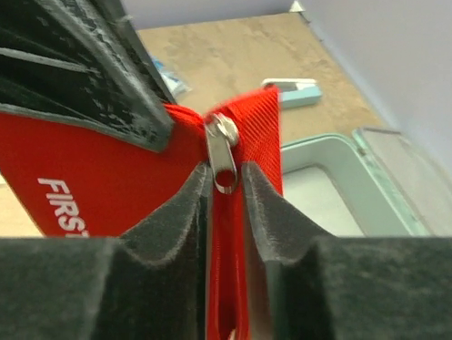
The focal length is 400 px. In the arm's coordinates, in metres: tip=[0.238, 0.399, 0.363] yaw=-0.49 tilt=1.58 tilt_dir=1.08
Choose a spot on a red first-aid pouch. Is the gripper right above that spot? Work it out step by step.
Red first-aid pouch: pixel (89, 182)
Spot straight below the gripper: (227, 168)
Gap right in the image ~ -0.051 m
Gap up in the image ~ 0.004 m
Image right, in the arm's axes = (cos(yaw), sin(yaw)) = (cos(-0.49), sin(-0.49)) = (0.882, -0.471)
Image up, in the arm's axes = (-sin(yaw), cos(yaw)) = (0.471, 0.882)
Move = gap right * image right + gap up * image up = -0.051 * (0.882, -0.471) + 0.004 * (0.471, 0.882) = (-0.043, 0.028) m
Target = tip + move = (0.238, 0.399) + (-0.043, 0.028) = (0.195, 0.427) m
Length of the move = sqrt((-0.043)**2 + 0.028**2) = 0.051 m
Lined up (within 0.02 m)? 0.051 >= 0.02, so no
